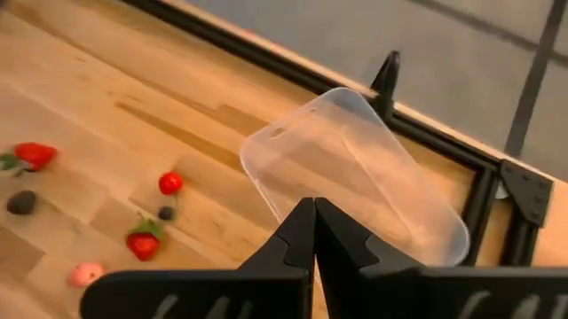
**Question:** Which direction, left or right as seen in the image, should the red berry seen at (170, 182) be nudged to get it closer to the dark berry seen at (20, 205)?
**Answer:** left

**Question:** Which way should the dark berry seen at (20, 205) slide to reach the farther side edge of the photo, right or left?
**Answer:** right

